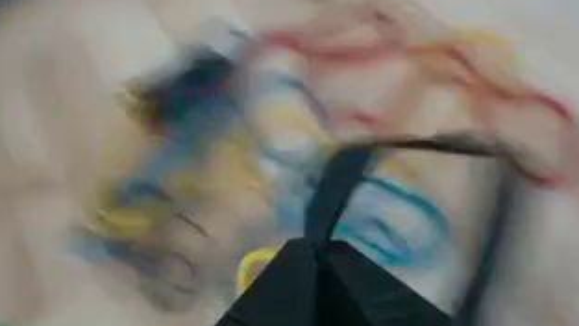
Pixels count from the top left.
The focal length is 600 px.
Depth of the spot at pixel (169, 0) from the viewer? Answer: Approximately 36.8 centimetres
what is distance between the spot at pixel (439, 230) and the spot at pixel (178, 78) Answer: Approximately 16.5 centimetres
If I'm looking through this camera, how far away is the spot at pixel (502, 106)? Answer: Approximately 25.5 centimetres
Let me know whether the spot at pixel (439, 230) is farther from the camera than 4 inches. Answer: Yes
